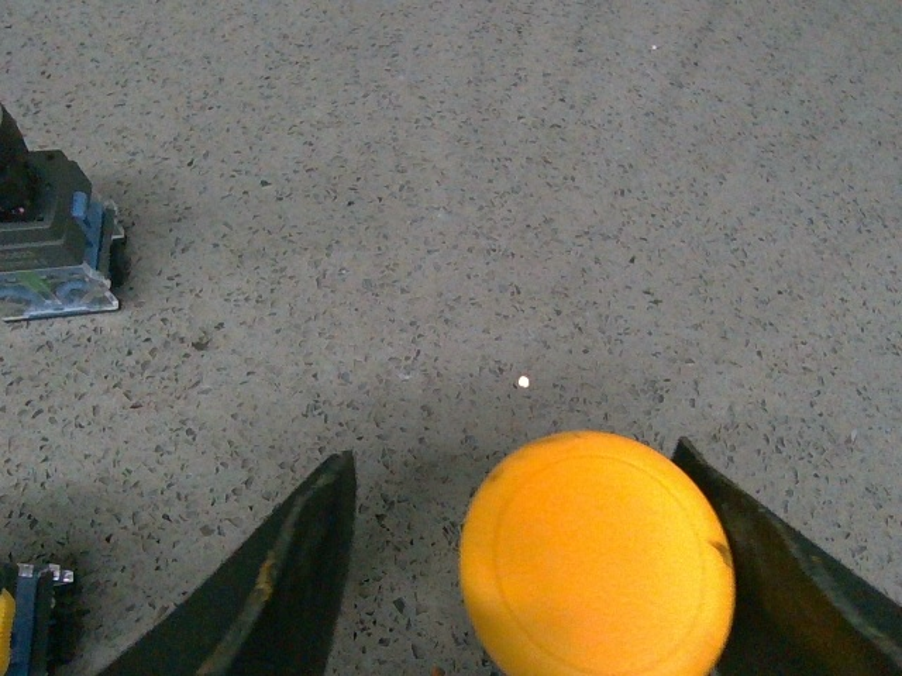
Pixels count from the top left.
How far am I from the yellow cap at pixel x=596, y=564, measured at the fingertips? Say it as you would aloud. thirty-two millimetres
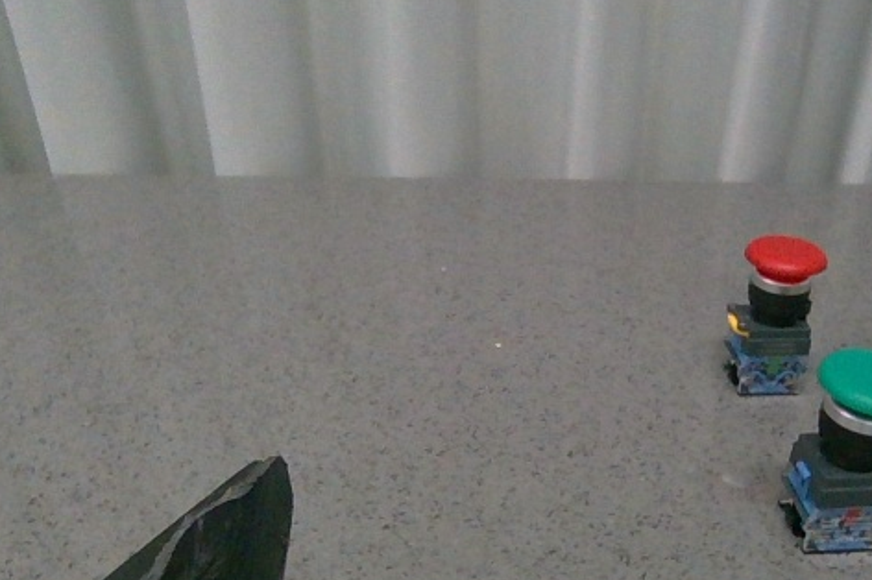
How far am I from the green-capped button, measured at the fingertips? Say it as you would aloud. one hundred ninety-six millimetres
